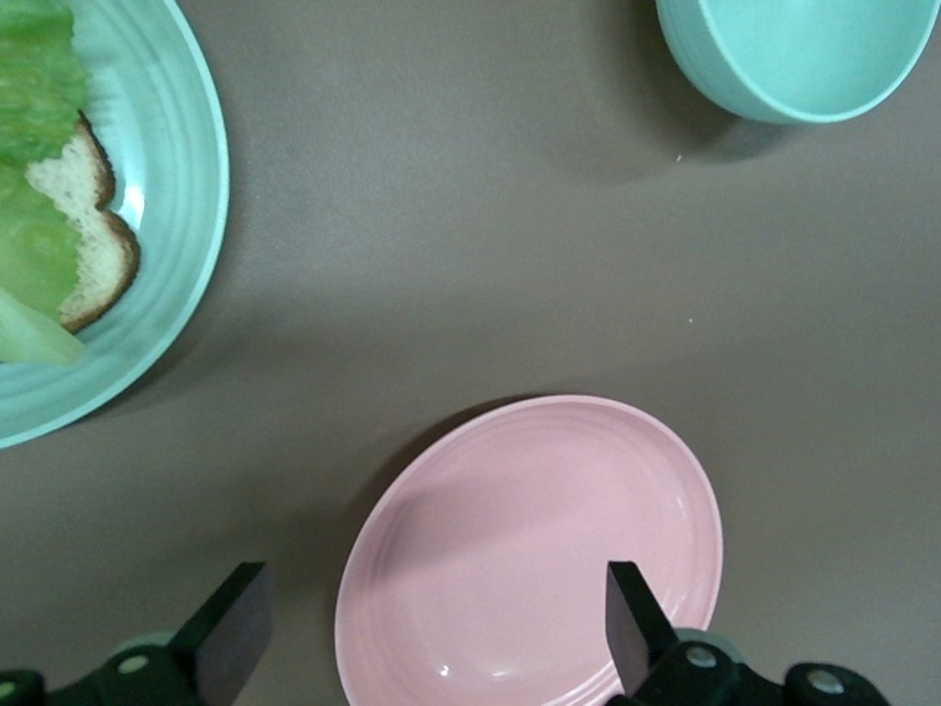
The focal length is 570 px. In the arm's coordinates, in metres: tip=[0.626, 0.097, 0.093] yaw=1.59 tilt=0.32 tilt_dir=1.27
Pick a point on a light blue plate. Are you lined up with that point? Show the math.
Light blue plate: at (155, 113)
Spot straight below the gripper: (395, 477)
Gap right in the picture ~ -0.077 m
Gap up in the picture ~ 0.143 m
Picture right, in the arm's axes = (cos(yaw), sin(yaw)) = (cos(1.59), sin(1.59)) = (-0.019, 1.000)
Picture up, in the arm's axes = (-sin(yaw), cos(yaw)) = (-1.000, -0.019)
Move = gap right * picture right + gap up * picture up = -0.077 * (-0.019, 1.000) + 0.143 * (-1.000, -0.019) = (-0.142, -0.080) m
Goal = tip + move = (0.626, 0.097) + (-0.142, -0.080) = (0.484, 0.017) m
Length of the move = sqrt((-0.142)**2 + (-0.080)**2) = 0.163 m
Lined up (within 0.02 m)? 0.163 >= 0.02, so no
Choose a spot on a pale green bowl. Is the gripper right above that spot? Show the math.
Pale green bowl: at (772, 59)
Spot straight below the gripper: (395, 477)
Gap right in the picture ~ 0.195 m
Gap up in the picture ~ 0.181 m
Picture right, in the arm's axes = (cos(yaw), sin(yaw)) = (cos(1.59), sin(1.59)) = (-0.019, 1.000)
Picture up, in the arm's axes = (-sin(yaw), cos(yaw)) = (-1.000, -0.019)
Move = gap right * picture right + gap up * picture up = 0.195 * (-0.019, 1.000) + 0.181 * (-1.000, -0.019) = (-0.185, 0.192) m
Goal = tip + move = (0.626, 0.097) + (-0.185, 0.192) = (0.441, 0.289) m
Length of the move = sqrt((-0.185)**2 + 0.192**2) = 0.267 m
Lined up (within 0.02 m)? 0.267 >= 0.02, so no
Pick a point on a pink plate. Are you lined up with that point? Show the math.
Pink plate: at (472, 603)
Spot straight below the gripper: (395, 477)
Gap right in the picture ~ 0.039 m
Gap up in the picture ~ -0.078 m
Picture right, in the arm's axes = (cos(yaw), sin(yaw)) = (cos(1.59), sin(1.59)) = (-0.019, 1.000)
Picture up, in the arm's axes = (-sin(yaw), cos(yaw)) = (-1.000, -0.019)
Move = gap right * picture right + gap up * picture up = 0.039 * (-0.019, 1.000) + (-0.078) * (-1.000, -0.019) = (0.077, 0.040) m
Goal = tip + move = (0.626, 0.097) + (0.077, 0.040) = (0.703, 0.137) m
Length of the move = sqrt(0.077**2 + 0.040**2) = 0.087 m
Lined up (within 0.02 m)? 0.087 >= 0.02, so no
